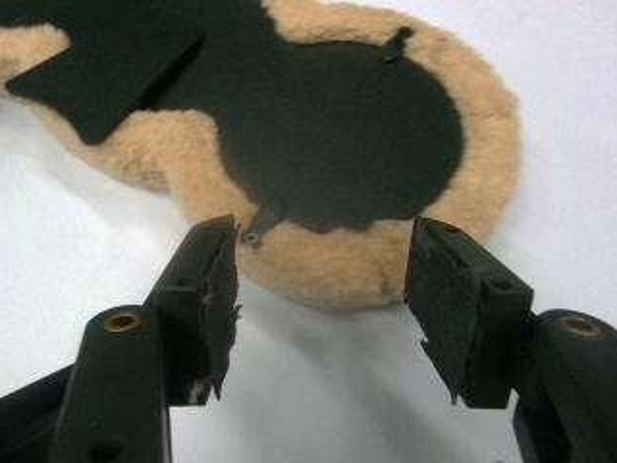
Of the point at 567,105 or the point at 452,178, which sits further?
the point at 567,105

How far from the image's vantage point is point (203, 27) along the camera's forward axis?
0.178 metres

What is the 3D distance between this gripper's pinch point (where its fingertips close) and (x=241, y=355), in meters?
0.050

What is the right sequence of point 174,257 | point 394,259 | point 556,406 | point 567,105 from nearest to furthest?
point 556,406 → point 174,257 → point 394,259 → point 567,105

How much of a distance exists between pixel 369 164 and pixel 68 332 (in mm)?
121

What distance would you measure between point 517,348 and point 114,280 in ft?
0.437

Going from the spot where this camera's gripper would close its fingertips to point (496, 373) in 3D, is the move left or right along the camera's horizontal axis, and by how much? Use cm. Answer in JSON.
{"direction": "right", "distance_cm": 3.3}

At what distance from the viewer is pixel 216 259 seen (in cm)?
8.2

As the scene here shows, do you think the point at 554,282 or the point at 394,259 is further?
the point at 554,282

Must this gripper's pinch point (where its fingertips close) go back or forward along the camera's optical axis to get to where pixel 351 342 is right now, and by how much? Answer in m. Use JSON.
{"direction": "forward", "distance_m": 0.032}

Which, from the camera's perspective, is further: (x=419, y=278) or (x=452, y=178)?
(x=452, y=178)

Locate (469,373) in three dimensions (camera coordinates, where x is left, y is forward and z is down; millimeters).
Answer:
(-30, 79, 26)

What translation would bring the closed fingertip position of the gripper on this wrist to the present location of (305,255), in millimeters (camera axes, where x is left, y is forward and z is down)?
(2, 16, -1)

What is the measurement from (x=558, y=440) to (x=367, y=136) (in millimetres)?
111

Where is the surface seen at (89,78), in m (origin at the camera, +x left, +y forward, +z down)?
(0.085, 0.157, -0.060)

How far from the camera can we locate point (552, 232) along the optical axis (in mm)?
165

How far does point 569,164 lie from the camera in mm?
179

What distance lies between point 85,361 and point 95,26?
17.2 centimetres

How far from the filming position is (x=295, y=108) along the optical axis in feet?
0.518

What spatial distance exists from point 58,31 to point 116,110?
2.43 inches

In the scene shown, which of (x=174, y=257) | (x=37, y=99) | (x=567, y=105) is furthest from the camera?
(x=567, y=105)

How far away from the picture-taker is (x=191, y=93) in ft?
0.523

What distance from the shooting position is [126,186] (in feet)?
0.559

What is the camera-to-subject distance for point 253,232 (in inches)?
5.22

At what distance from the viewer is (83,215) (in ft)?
0.537

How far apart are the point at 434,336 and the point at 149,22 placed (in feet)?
0.569

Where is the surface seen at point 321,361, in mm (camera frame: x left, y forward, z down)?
(-4, 141, 44)
